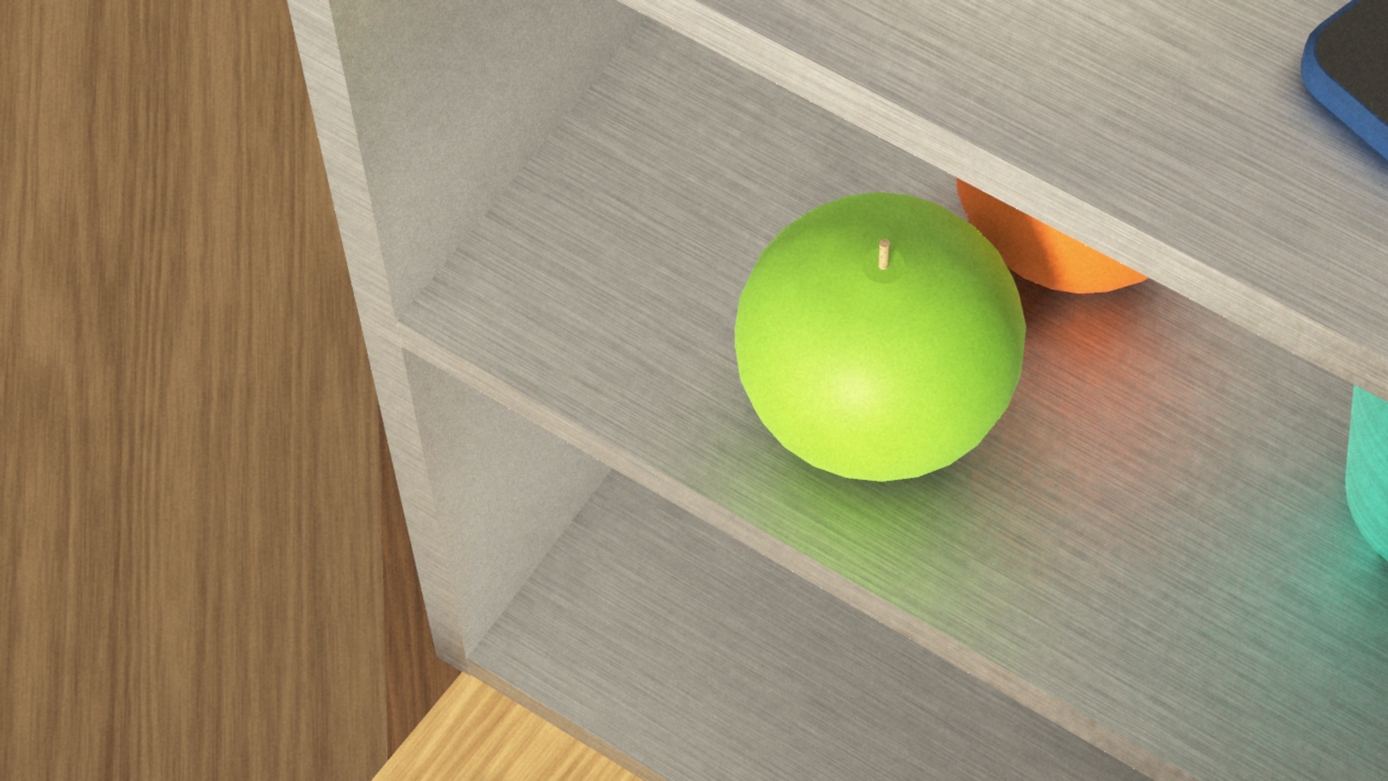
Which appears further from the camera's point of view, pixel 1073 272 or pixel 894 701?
pixel 894 701

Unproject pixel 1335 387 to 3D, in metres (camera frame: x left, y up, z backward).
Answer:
(-0.171, 0.001, -0.820)

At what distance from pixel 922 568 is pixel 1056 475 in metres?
0.045

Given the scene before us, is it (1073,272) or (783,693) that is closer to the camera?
(1073,272)

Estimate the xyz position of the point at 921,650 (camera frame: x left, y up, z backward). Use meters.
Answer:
(-0.076, -0.087, -1.022)

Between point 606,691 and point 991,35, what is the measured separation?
0.447 meters

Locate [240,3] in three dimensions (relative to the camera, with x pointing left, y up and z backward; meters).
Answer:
(0.338, 0.289, -2.291)

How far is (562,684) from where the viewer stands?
101.9cm

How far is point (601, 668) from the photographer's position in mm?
1021

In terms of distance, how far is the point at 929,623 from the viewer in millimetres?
788

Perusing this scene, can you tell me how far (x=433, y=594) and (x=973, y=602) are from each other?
0.256 meters

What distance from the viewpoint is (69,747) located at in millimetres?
1991

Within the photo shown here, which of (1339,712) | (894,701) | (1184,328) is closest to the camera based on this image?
(1339,712)

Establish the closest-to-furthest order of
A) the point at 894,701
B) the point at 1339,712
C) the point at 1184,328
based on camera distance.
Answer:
the point at 1339,712, the point at 1184,328, the point at 894,701

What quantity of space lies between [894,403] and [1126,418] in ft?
0.288

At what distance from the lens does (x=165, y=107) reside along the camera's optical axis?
2.245m

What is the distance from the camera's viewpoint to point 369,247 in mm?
808

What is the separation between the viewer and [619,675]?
1.020 m

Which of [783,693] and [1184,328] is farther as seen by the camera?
[783,693]

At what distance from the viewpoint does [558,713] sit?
101.4 centimetres

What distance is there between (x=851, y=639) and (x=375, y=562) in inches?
41.86

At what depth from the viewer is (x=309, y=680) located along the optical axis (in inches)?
79.18

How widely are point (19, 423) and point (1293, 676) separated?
1472 mm
